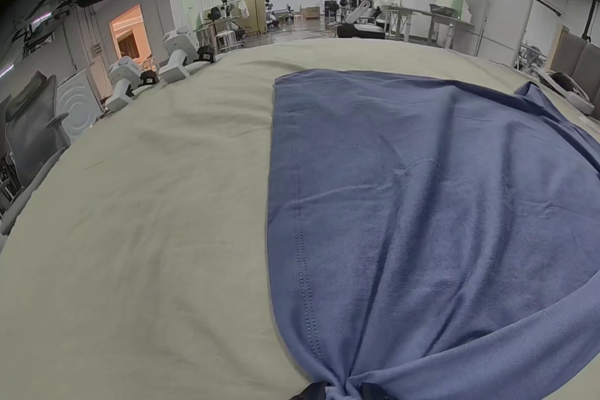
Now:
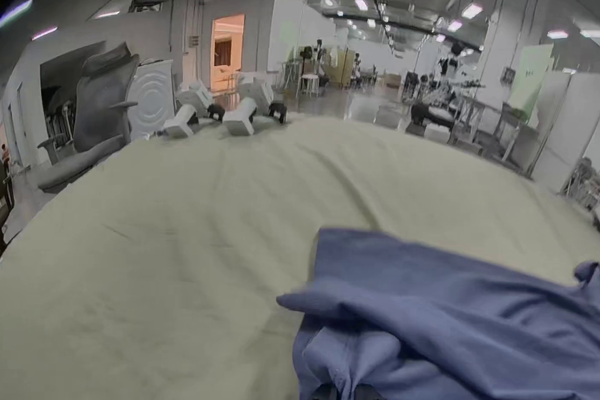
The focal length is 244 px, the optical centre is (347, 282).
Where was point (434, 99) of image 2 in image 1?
[358, 17]
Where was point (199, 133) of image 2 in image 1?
[138, 98]
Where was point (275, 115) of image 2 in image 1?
[205, 58]
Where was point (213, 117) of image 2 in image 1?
[147, 82]
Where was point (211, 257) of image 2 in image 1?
[185, 127]
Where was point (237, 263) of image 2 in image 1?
[209, 119]
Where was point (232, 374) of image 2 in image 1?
[221, 163]
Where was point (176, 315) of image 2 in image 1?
[164, 161]
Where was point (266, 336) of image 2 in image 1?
[246, 136]
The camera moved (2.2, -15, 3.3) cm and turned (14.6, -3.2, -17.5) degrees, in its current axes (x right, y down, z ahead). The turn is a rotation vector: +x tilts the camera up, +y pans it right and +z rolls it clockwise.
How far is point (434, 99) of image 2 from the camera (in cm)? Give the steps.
Same point in image 1: (358, 17)
Lens distortion: too large to triangulate
Estimated depth ≈ 293.3 cm
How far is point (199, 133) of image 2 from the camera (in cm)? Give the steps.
Same point in image 1: (138, 98)
Lens distortion: too large to triangulate
Estimated depth ≈ 54.6 cm
